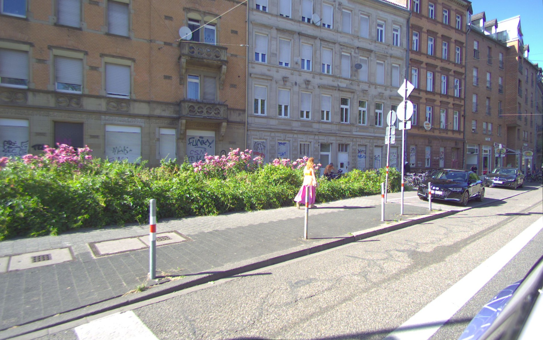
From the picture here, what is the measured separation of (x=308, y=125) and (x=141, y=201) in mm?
15537

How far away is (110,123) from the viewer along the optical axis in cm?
1574

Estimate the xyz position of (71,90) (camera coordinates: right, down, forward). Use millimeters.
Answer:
(-10543, -3917, 15100)

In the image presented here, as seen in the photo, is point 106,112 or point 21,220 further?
point 106,112

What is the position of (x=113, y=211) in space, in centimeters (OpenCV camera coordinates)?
(-370, 102, 672)

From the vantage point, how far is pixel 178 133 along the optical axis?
56.0ft

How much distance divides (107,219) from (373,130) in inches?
852

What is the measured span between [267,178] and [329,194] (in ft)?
9.35

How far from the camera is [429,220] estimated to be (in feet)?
26.9

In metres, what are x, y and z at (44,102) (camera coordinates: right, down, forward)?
(-11.49, -3.16, 14.45)

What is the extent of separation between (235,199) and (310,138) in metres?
13.5

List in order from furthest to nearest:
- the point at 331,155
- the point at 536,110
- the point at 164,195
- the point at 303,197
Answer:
the point at 536,110
the point at 331,155
the point at 303,197
the point at 164,195

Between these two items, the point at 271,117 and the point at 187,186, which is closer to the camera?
the point at 187,186

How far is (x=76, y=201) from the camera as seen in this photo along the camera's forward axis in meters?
6.18

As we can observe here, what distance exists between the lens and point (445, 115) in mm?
26715

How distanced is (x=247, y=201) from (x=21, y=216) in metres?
5.35

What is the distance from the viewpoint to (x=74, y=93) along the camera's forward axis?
596 inches

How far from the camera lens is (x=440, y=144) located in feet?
89.2

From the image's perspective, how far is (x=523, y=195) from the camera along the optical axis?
16.3 metres

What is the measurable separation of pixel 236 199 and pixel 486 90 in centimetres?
3491

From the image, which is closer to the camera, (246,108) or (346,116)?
(246,108)

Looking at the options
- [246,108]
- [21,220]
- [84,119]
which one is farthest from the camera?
[246,108]

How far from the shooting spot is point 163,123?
16.7 metres
